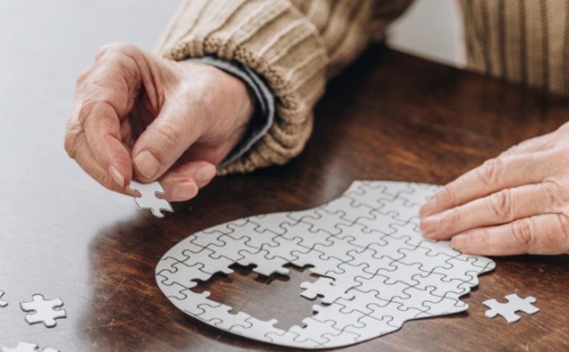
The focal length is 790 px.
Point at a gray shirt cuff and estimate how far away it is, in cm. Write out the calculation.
Pixel: (260, 109)
Opposite edges: (234, 61), (256, 141)
Span in pixels = √((256 − 234)² + (141 − 61)²) = 83 px
Physical span ≈ 5.3 cm
Distance from the camera = focal length × physical span ÷ span in pixels = 790 × 5.3 ÷ 83 = 50.4 cm
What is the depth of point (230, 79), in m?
0.48
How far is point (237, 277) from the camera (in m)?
0.41
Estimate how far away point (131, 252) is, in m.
0.43
